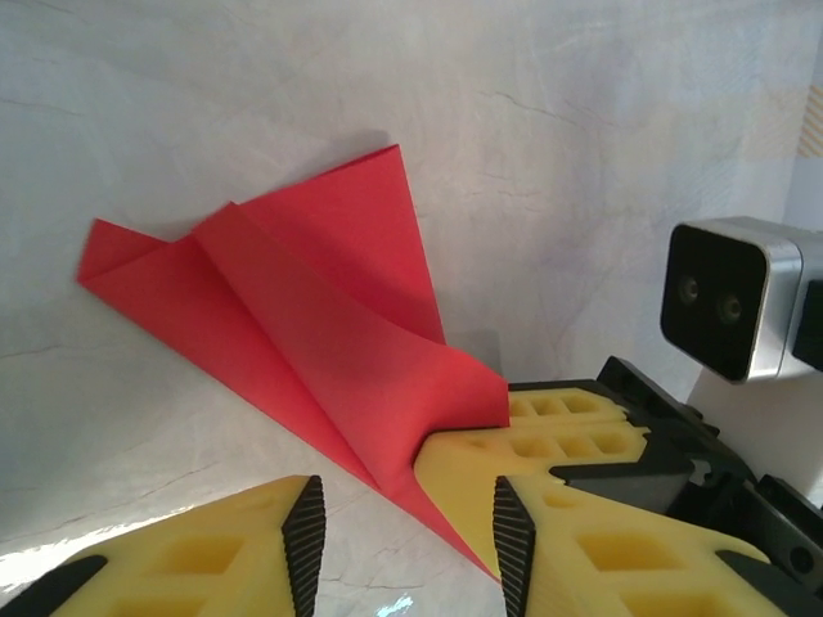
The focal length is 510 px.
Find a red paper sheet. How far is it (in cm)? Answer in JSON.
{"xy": [296, 295], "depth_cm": 11.6}
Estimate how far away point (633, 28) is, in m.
0.231
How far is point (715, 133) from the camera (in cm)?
34.3
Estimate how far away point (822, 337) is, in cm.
12.7
